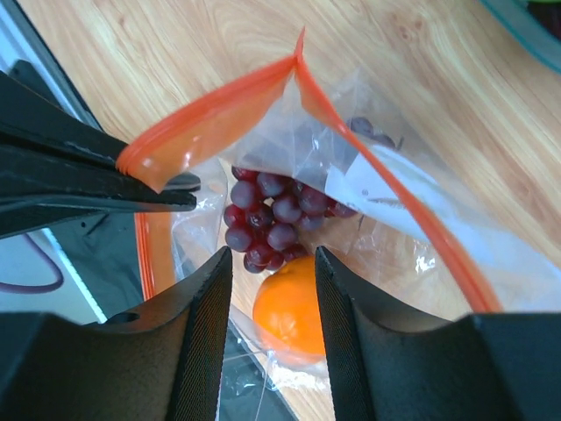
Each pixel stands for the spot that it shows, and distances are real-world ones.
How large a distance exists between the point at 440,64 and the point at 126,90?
28.6 centimetres

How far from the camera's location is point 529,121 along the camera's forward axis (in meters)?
0.232

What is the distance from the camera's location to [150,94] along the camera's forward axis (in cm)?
33.0

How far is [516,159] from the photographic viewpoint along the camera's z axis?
237 mm

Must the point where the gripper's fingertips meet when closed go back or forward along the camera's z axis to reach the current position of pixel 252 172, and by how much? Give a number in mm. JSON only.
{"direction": "forward", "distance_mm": 83}

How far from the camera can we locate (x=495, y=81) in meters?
0.236

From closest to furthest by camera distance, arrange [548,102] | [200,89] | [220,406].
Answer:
[548,102] → [200,89] → [220,406]

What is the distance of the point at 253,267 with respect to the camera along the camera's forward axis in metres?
0.255

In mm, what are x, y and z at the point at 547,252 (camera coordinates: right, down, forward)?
(192, 31, 238)

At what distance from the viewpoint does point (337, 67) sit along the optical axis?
27.0 cm

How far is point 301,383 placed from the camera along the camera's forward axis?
0.312 meters

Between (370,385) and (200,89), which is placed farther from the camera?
(200,89)

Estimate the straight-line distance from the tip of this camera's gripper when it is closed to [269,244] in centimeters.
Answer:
9.6

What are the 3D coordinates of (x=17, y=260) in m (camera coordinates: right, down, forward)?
(-0.319, 0.063, 0.413)

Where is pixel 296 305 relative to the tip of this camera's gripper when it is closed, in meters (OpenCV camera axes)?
(0.014, 0.042, 0.069)

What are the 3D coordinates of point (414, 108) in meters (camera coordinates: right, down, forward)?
(0.104, -0.076, 0.255)

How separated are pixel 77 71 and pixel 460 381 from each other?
42.7cm

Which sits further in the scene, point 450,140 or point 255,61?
point 255,61

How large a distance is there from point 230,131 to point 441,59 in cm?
22.5

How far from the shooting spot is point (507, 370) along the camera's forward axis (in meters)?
0.031

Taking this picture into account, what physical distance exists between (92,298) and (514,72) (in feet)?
1.466

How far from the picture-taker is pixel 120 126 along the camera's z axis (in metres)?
0.346

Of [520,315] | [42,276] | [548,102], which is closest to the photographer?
[520,315]

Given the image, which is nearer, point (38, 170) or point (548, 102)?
point (38, 170)

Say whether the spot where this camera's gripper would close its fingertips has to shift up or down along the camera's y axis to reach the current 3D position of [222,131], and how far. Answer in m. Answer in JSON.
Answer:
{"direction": "up", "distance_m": 0.040}

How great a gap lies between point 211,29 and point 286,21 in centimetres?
7.0

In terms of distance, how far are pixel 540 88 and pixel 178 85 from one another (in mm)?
289
